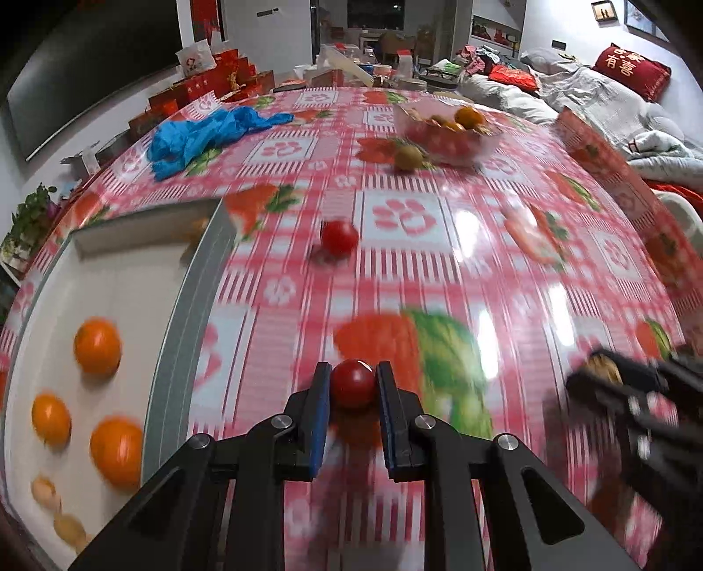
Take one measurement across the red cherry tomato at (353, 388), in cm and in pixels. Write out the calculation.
True span ~ 2.2 cm
Edge pixels: (353, 359), (353, 409)
Span in the image = 409 - 359 = 50 px
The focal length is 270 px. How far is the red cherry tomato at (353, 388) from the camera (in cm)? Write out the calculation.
Distance from the camera = focal length * true span / span in the image = 270 * 2.2 / 50 = 11.9 cm
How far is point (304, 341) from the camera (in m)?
0.140
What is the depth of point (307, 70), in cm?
75.9
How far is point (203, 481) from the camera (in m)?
0.050
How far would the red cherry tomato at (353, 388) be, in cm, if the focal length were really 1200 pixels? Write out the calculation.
Distance from the camera = focal length * true span / span in the image = 1200 * 2.2 / 50 = 52.8 cm
